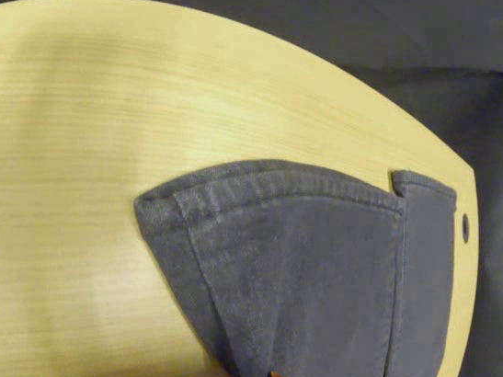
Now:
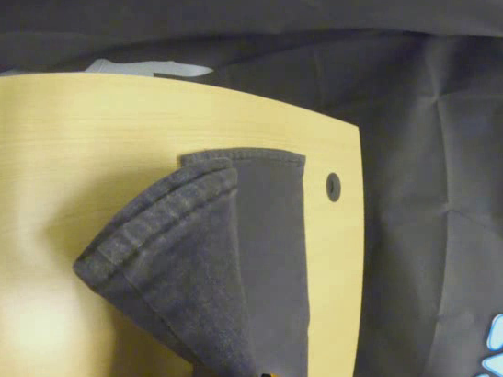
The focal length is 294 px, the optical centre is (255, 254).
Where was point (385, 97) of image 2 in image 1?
[486, 140]
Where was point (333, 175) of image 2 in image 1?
[465, 216]
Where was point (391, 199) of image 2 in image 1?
[495, 244]
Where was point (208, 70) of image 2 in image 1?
hidden
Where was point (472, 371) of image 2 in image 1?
out of view
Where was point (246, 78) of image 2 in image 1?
hidden
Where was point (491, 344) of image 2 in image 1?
out of view
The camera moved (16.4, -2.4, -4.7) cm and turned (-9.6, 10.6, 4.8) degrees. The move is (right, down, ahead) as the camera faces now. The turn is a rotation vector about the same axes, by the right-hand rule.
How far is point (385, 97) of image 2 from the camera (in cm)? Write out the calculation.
Same point in image 1: (486, 140)
Lens distortion: too large to triangulate
Depth by eye: about 77.0 cm
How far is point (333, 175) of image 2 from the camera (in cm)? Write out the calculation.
Same point in image 1: (465, 216)
Lens distortion: too large to triangulate
Depth by eye: about 59.9 cm
